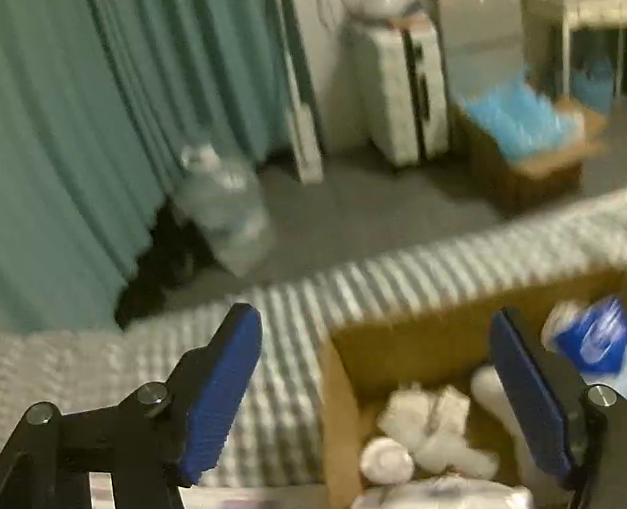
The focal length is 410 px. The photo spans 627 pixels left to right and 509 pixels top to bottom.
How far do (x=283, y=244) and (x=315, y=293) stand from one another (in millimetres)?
1217

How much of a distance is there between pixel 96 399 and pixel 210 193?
43.12 inches

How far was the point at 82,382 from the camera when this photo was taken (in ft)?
1.341

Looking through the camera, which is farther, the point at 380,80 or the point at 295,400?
the point at 380,80

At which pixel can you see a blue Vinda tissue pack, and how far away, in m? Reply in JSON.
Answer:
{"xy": [608, 348], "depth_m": 0.196}

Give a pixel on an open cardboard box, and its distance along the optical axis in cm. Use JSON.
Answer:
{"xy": [428, 346], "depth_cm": 27.2}

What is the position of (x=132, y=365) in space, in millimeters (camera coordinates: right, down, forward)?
(-196, 122, 406)

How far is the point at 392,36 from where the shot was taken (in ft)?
4.470

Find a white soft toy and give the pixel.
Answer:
(502,400)

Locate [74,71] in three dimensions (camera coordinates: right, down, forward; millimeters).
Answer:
(-982, -678, 1327)

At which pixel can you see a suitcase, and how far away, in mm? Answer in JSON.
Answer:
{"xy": [408, 90], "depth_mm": 1507}

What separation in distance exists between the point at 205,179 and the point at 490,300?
127.5cm

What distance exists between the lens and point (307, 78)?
1843mm

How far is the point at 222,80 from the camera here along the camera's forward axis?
1841 millimetres

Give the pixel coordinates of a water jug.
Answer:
(227, 205)

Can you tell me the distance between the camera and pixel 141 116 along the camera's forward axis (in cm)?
180.1

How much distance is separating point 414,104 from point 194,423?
1.668 meters

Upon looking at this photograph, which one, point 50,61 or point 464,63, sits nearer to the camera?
point 50,61

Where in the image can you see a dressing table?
(608, 23)

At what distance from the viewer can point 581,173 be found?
4.689 ft

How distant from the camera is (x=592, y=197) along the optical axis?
1.313m

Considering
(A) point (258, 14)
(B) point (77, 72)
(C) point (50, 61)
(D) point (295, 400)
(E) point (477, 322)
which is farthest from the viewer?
(A) point (258, 14)

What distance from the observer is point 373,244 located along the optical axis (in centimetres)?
150.1
